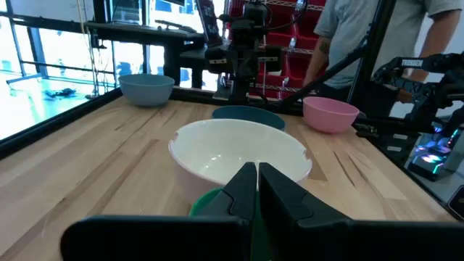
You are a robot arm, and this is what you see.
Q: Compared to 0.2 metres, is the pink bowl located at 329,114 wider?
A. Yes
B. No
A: B
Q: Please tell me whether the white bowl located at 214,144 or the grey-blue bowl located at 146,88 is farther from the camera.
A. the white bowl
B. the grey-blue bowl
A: B
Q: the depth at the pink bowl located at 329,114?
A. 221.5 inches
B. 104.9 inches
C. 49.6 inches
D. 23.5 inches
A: D
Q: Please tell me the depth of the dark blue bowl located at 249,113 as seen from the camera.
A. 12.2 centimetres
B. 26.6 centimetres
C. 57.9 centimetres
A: C
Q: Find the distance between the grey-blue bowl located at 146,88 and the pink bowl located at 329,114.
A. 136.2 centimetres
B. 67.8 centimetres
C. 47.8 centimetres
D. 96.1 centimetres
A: C
